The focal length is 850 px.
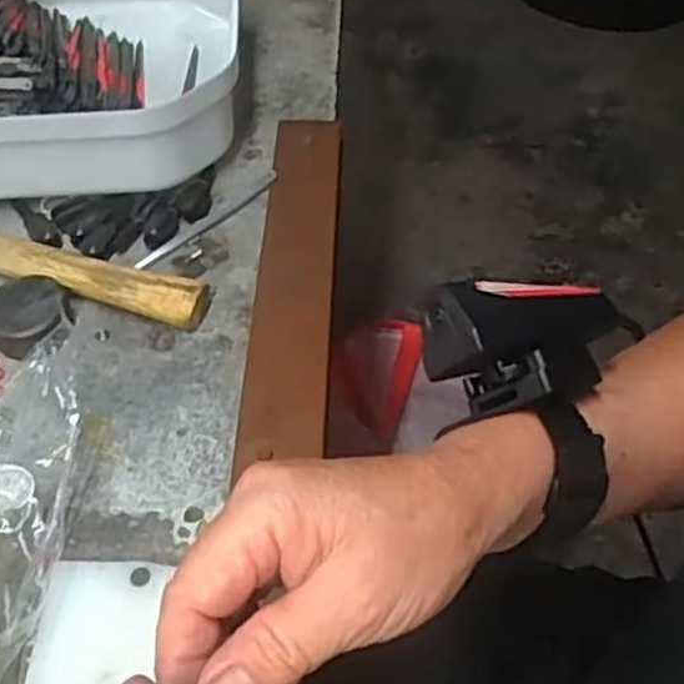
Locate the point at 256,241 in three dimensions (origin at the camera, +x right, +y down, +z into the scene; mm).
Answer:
(-47, -55, 457)

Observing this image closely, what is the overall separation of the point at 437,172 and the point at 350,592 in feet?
4.39

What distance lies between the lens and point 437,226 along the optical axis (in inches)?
56.18

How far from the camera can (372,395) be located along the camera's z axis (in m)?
1.03

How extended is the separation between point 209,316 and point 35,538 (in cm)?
13.4

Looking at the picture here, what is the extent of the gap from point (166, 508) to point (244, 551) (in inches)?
4.99

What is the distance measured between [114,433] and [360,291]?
914 millimetres

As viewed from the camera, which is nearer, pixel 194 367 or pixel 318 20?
pixel 194 367

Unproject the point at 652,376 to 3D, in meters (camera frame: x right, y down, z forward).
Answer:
(0.118, 0.012, 0.328)

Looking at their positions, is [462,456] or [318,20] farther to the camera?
[318,20]

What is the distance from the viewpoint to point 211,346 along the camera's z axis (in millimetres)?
414

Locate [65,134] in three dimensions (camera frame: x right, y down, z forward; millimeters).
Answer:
(-140, -105, 418)

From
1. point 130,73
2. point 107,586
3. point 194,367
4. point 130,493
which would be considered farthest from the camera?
point 130,73

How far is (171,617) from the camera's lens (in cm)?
24.2

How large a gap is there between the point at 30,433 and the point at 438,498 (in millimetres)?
206

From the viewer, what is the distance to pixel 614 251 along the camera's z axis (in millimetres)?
1399

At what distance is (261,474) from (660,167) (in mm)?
1477

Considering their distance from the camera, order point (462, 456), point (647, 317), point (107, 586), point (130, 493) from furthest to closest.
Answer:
1. point (647, 317)
2. point (130, 493)
3. point (107, 586)
4. point (462, 456)

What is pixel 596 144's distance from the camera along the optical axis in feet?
5.17

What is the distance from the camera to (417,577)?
0.824 feet

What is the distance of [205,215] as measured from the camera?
470 mm

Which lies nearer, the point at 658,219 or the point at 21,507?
the point at 21,507

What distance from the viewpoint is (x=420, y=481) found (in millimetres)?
264
